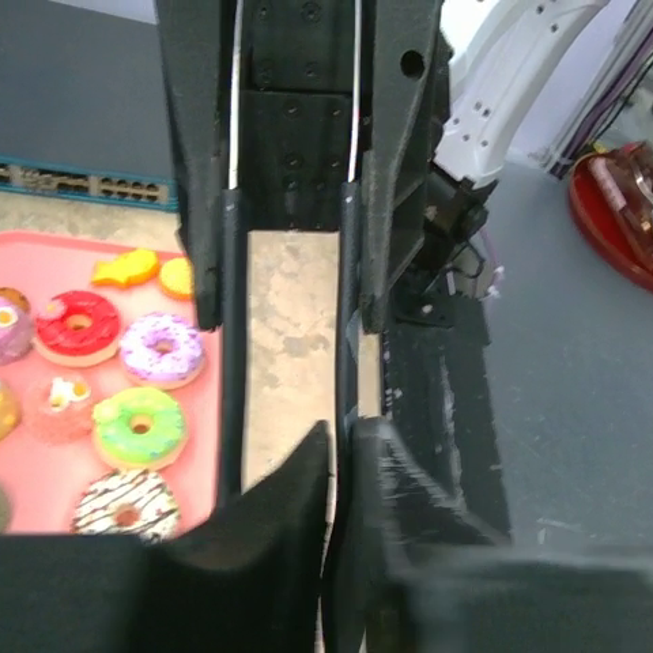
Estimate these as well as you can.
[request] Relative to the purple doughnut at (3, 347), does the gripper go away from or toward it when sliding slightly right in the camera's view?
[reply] Away from.
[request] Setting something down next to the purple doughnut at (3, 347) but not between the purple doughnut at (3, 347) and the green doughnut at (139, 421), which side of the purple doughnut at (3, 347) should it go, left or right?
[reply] Left.
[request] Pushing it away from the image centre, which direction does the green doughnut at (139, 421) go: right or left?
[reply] Left.
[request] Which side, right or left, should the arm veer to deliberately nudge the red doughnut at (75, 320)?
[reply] Left.
